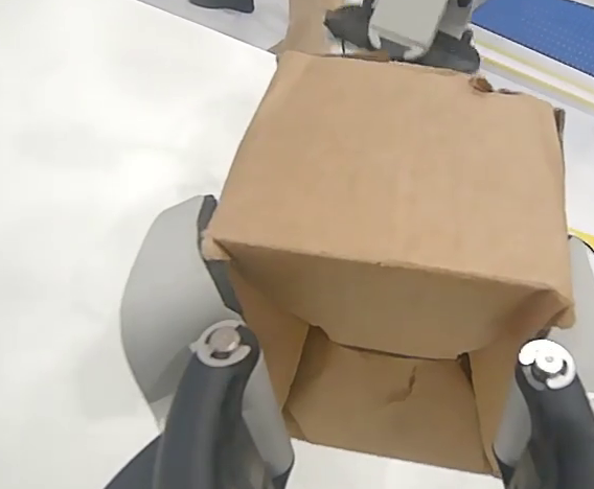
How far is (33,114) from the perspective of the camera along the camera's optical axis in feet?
1.33

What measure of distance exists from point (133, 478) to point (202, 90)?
0.46 metres

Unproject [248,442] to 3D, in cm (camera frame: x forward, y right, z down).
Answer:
(8.9, -0.8, 3.4)

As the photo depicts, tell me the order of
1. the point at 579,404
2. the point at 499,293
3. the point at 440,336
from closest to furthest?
the point at 579,404 → the point at 499,293 → the point at 440,336

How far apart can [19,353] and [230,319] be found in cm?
21.4

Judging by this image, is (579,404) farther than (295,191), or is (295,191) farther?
(295,191)

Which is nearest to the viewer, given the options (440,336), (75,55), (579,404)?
(579,404)

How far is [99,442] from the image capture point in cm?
24.9

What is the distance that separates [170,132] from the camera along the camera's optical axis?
441 millimetres

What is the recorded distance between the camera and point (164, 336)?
101mm

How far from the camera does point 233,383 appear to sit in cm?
8.6

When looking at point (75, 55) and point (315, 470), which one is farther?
point (75, 55)

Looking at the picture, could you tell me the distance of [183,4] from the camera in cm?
215.2

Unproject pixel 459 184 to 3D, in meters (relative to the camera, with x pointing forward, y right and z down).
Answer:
(0.111, 0.037, -0.014)

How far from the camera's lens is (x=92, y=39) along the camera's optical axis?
50.7 cm

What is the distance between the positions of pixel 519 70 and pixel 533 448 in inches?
131.65

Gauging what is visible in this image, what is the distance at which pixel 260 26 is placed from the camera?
2.21 metres

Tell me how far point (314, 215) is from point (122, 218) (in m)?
0.28

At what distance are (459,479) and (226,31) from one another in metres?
2.09

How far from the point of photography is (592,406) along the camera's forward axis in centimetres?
8.0

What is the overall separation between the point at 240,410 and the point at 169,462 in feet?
0.05

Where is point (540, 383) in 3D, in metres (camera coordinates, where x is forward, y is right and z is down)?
(0.079, 0.041, 0.024)

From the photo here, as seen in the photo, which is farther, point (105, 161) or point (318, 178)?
point (105, 161)
